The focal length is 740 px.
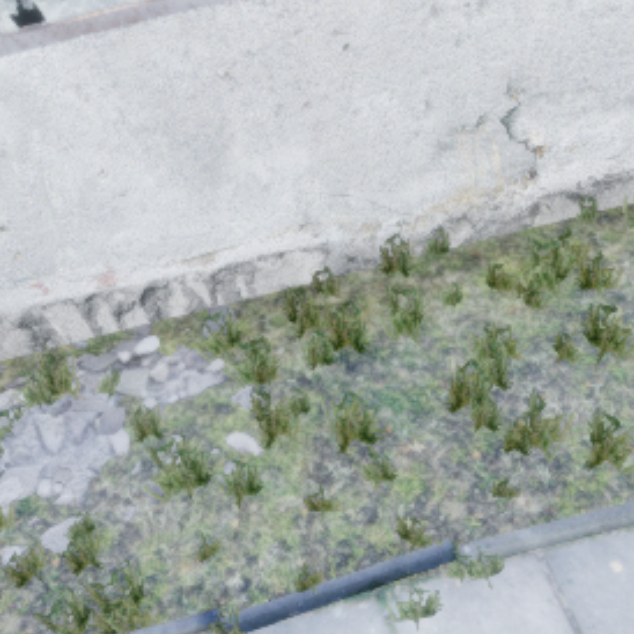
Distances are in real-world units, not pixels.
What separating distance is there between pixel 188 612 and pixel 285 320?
8.24ft

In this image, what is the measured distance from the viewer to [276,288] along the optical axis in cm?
667

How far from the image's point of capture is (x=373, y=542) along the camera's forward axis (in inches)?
197

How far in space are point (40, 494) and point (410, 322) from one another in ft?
10.2

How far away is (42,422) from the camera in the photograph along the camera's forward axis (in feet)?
18.9

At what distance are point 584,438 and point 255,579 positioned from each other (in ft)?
7.97

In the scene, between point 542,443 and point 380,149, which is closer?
point 542,443

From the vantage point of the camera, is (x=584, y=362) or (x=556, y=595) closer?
(x=556, y=595)

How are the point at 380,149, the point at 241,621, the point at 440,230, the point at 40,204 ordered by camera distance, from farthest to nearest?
the point at 440,230
the point at 380,149
the point at 40,204
the point at 241,621

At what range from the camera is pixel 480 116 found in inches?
231

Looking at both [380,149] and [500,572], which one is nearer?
[500,572]

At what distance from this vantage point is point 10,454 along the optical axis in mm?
5716

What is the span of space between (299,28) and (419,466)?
10.4 feet

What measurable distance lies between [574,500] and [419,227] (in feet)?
8.51

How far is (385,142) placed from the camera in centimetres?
583

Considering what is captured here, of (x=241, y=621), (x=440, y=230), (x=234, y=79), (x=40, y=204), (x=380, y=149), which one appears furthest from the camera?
(x=440, y=230)

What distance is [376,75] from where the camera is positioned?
17.7 ft

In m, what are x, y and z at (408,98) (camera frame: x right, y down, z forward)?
(0.69, -1.69, 5.60)

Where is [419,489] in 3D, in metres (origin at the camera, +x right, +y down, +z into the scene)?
(0.68, 1.15, 5.22)

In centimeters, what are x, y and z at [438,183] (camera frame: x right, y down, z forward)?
(101, -114, 625)

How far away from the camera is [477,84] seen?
18.5 feet

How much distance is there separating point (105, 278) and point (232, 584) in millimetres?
2686

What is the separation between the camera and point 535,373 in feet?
18.9
